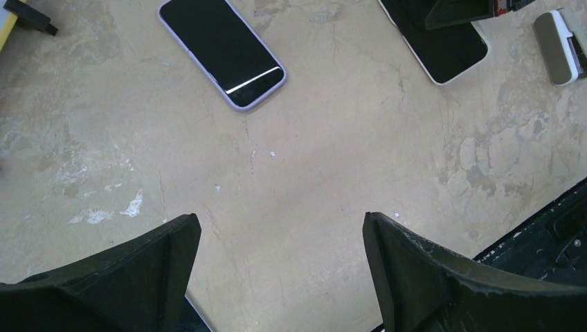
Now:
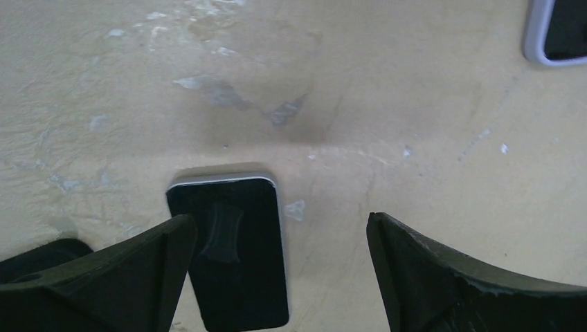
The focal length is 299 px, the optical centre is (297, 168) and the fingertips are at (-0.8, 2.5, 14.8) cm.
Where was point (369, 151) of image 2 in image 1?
[196, 200]
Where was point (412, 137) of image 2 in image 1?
[215, 178]
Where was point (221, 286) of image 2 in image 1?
out of view
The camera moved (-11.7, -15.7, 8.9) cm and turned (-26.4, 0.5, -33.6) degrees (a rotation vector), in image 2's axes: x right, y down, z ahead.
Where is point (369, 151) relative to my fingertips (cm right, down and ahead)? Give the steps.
Match in image 1: (196, 200)
Lens distortion: small
With the camera's turn undone = (196, 200) rotated by (26.4, -0.5, 33.6) degrees = (224, -6)
Shift in y = -6 - 151 = -157 px
Pixels from centre = -6 - 168 = -174 px
Depth = (focal length * move down - pixels from centre * move ahead) / shift = (299 * (-15.7) - (-174) * 8.9) / (-157) = (-4694.3 - (-1548.6)) / (-157) = -3145.7 / (-157) = 20.0 cm
Right of the camera = (x - centre x) * depth / focal length = (369 - 297) * 20.0 / 299 = 4.8 cm
Down from the camera = (y - centre y) * depth / focal length = (151 - 168) * 20.0 / 299 = -1.1 cm
From the fingertips = (right, down, depth) - fingertips = (4.8, -1.1, 20.0) - (-0.8, 2.5, 14.8) = (5.6, -3.6, 5.2) cm
If I closed now, would that point be between the fingertips? no
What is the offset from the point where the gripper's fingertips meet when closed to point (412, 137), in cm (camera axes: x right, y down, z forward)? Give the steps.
Match in image 1: (215, 178)
Lens distortion: small
With the camera's turn undone = (215, 178) rotated by (26.4, -0.5, 33.6) degrees = (254, -18)
Shift in x = 254 - 412 = -158 px
Pixels from centre = 254 - 297 = -43 px
Depth = (focal length * move right - pixels from centre * move ahead) / shift = (299 * (-11.7) - (-43) * 8.9) / (-158) = (-3498.3 - (-382.7)) / (-158) = -3115.6 / (-158) = 19.7 cm
Right of the camera = (x - centre x) * depth / focal length = (412 - 297) * 19.7 / 299 = 7.6 cm
Down from the camera = (y - centre y) * depth / focal length = (137 - 168) * 19.7 / 299 = -2.0 cm
From the fingertips = (right, down, depth) - fingertips = (7.6, -2.0, 19.7) - (-0.8, 2.5, 14.8) = (8.4, -4.5, 4.9) cm
If I closed now, would that point be between the fingertips? no
